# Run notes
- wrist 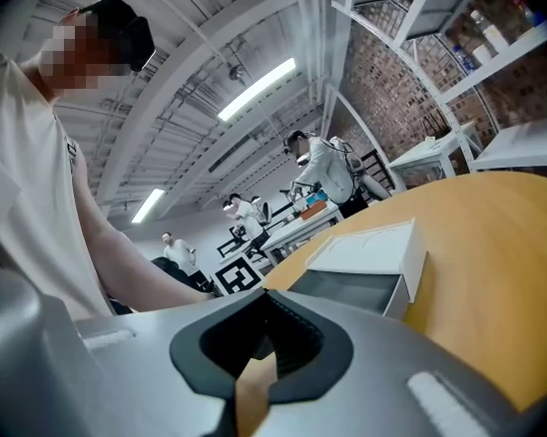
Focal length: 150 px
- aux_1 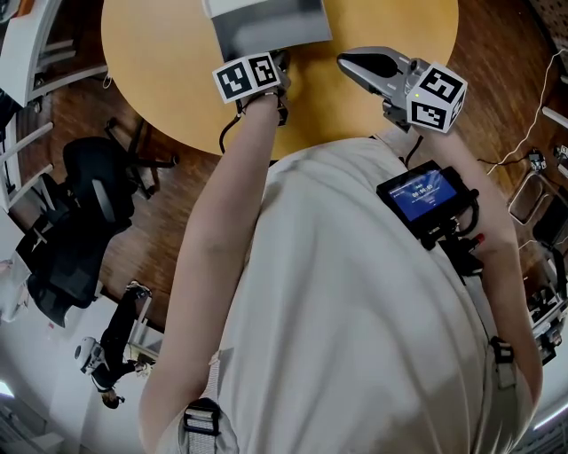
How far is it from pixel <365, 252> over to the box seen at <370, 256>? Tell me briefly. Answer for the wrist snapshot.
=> They're about 31 millimeters apart.
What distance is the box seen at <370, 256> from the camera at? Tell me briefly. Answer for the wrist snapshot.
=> 295 millimeters, roughly.
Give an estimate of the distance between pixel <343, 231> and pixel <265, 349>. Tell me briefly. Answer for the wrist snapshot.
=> Looks like 536 millimeters.
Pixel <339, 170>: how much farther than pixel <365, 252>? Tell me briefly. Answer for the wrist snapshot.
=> The gap is 855 millimeters.
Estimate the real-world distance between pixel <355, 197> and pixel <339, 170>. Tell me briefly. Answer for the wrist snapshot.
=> Looks like 285 millimeters.
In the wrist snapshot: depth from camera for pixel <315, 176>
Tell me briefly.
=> Its depth is about 1137 millimeters.
